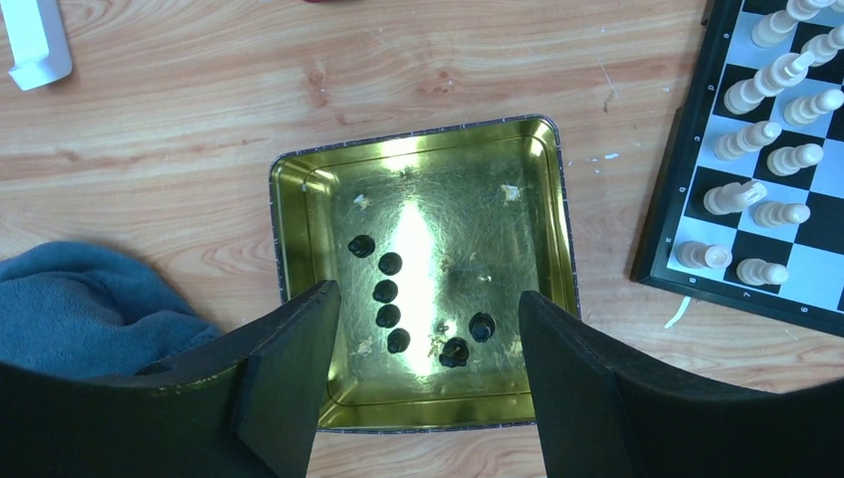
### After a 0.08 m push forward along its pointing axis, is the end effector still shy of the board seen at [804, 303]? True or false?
false

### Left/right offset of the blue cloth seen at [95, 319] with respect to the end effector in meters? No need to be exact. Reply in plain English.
0.21 m to the left to line up with the blue cloth.

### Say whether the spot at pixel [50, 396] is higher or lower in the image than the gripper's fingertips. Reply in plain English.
The spot at pixel [50, 396] is lower in the image.

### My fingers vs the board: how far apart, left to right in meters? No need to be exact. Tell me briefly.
Just about 0.22 m to the right.

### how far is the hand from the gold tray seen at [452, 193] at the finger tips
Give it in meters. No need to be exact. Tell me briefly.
About 0.15 m straight-line.

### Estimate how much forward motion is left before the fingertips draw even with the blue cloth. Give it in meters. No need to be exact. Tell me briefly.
Approximately 0.05 m.

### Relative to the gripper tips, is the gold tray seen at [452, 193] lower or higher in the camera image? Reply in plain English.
In the camera image, the gold tray seen at [452, 193] appears higher than the gripper tips.

